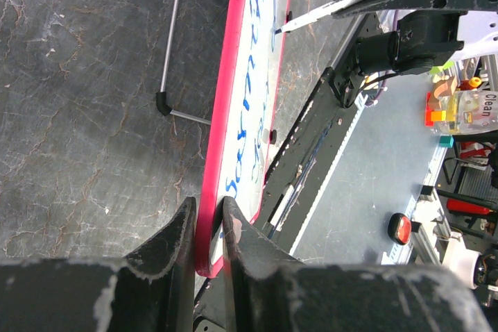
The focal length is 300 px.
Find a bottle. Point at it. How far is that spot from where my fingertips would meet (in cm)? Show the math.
Where the fingertips would meet: pixel (208, 203), depth: about 14.9 cm
Bottle: pixel (472, 108), depth: about 75.6 cm
Ahead = object depth - fingertip depth = 75.6 - 14.9 = 60.7 cm
Right of the fingertips: about 66.4 cm
Down from the fingertips: about -16.7 cm
Total distance = sqrt(ahead^2 + right^2 + down^2) = sqrt(60.7^2 + 66.4^2 + (-16.7)^2) = 91.5 cm
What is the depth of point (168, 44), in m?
0.319
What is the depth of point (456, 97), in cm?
79.0
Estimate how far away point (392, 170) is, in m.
0.678
